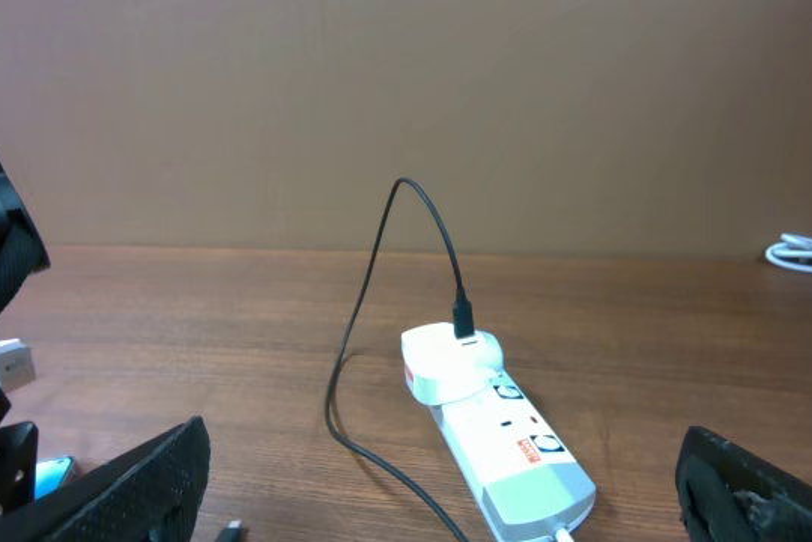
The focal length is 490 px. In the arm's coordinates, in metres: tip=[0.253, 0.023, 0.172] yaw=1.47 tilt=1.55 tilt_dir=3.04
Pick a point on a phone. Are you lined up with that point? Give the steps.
Phone: pixel (54, 468)
Where the gripper would land if lowered straight down: below the image
Gap right in the image ≈ -0.260 m
Gap up in the image ≈ 0.159 m
Image right, in the arm's axes = (cos(yaw), sin(yaw)) = (cos(1.47), sin(1.47)) = (0.101, 0.995)
Image up, in the arm's axes = (-sin(yaw), cos(yaw)) = (-0.995, 0.101)
Move = gap right × image right + gap up × image up = -0.260 × (0.101, 0.995) + 0.159 × (-0.995, 0.101) = (-0.184, -0.243) m
Goal = tip + move = (0.253, 0.023) + (-0.184, -0.243) = (0.069, -0.220) m
Distance to move = √((-0.184)² + (-0.243)²) = 0.305 m
Lined up (within 0.02 m)? 0.305 ≥ 0.02, so no
